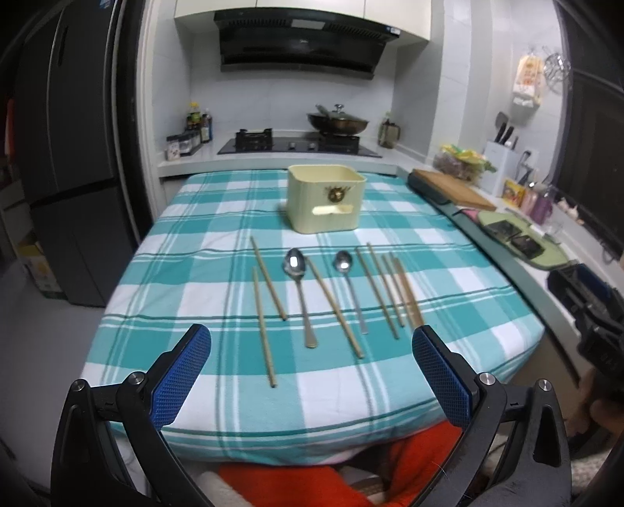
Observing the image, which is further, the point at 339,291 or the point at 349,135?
the point at 349,135

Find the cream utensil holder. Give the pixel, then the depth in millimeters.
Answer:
[326,203], 513 millimeters

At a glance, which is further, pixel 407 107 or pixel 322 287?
pixel 407 107

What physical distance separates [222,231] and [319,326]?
333 mm

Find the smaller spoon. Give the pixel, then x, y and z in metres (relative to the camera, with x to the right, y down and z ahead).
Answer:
(344, 262), at (0.064, 0.007, 0.446)

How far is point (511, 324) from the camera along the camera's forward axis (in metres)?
0.34

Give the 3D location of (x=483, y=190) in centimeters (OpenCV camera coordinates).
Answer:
(83.7, -32.9, 90.4)

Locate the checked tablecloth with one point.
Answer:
[187, 250]

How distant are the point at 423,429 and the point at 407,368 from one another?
118 mm

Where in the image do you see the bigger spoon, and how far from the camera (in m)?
(298, 289), 0.405 m

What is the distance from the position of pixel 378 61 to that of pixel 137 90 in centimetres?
124.2

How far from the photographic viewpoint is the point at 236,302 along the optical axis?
0.37m

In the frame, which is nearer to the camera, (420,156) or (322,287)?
(322,287)

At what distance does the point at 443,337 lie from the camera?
1.079 ft

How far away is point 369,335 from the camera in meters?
0.33

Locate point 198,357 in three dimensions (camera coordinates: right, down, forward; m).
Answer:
(-0.052, 0.047, 0.098)

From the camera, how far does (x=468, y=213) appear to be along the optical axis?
59.6cm

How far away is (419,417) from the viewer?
0.812 feet

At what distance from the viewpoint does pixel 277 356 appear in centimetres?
29.6

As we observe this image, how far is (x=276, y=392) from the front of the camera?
0.25 m

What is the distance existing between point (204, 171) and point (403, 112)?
3.897 feet
